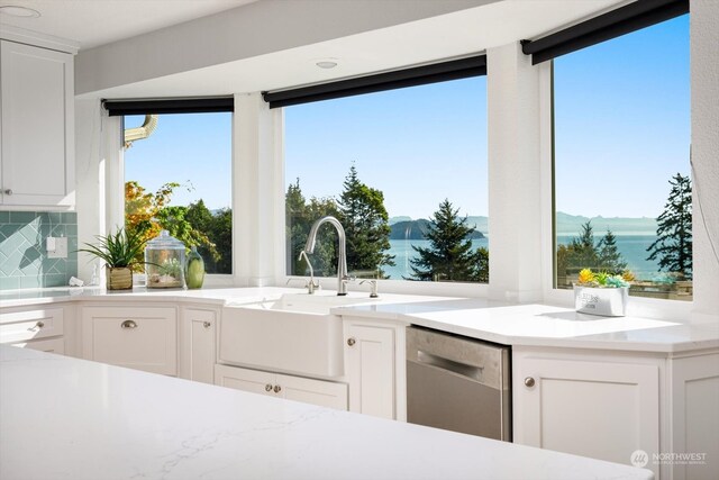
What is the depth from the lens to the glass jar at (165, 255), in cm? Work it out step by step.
Edge pixels: (165, 229), (165, 288)
Real size across the line of sight: about 35.0 cm
Size in the image = 288 - 229 = 59 px
Focal length: about 640 px
Distance = focal length * real size / size in the image = 640 * 35.0 / 59 = 379.7 cm
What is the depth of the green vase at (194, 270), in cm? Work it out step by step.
Edge pixels: (195, 246), (195, 289)
Real size across the line of sight: about 25.2 cm
Size in the image = 289 - 246 = 43 px
Distance = focal length * real size / size in the image = 640 * 25.2 / 43 = 375.1 cm
